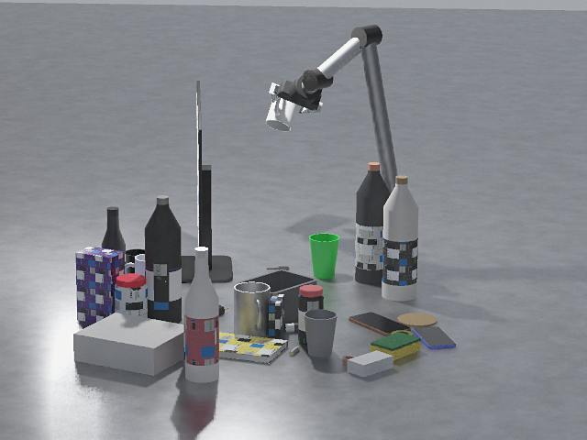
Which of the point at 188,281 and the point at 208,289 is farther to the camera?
the point at 188,281

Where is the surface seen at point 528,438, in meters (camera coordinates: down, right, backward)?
(0.457, 0.491, -4.471)

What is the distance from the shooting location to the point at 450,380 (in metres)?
4.812

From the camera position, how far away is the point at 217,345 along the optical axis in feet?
15.718

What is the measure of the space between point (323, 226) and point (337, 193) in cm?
37.1

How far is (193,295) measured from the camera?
186.86 inches

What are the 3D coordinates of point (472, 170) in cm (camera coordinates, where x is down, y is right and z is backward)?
(-15.6, 56.1, -669.4)

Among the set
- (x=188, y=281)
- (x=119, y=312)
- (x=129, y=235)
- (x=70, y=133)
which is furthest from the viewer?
(x=70, y=133)

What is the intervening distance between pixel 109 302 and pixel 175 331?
29.2 cm

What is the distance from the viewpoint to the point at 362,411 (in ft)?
15.163

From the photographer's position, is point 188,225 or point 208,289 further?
point 188,225

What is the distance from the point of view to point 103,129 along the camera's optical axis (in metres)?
7.197

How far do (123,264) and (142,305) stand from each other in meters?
0.119

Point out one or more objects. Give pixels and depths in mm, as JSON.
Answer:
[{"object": "box", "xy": [276, 315], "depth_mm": 5087}, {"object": "coaster", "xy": [417, 319], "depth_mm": 5226}]

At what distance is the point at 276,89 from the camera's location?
225.22 inches

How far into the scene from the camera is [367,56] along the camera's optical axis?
5.547m

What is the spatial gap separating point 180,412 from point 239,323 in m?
0.533

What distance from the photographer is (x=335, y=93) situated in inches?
306.77
